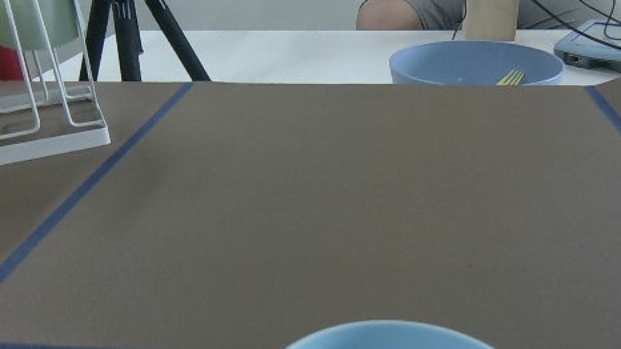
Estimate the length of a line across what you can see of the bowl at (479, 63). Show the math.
Real size ≈ 19.6 cm
Edge pixels: (389, 62), (563, 62)
Size in pixels = 563 − 389 = 174 px
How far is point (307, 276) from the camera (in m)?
0.336
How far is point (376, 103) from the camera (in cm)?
57.6
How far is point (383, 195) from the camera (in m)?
0.417
